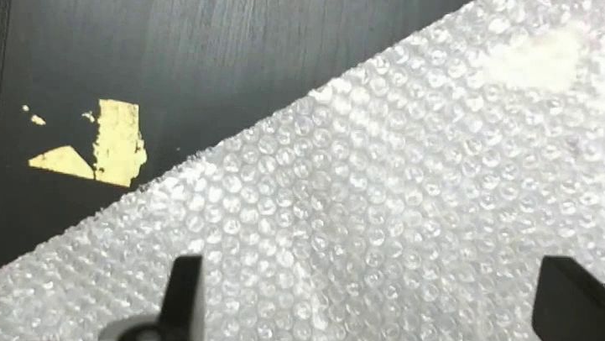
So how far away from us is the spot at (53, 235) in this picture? approximately 37.2 cm
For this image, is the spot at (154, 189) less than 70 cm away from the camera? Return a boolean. true
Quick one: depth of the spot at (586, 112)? approximately 35.5 cm
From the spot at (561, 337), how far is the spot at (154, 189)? approximately 25.7 cm
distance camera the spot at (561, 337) approximately 15.0 cm
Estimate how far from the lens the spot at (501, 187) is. approximately 35.6 cm
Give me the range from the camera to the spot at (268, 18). approximately 36.0 cm
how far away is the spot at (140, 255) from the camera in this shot approximately 35.8 cm
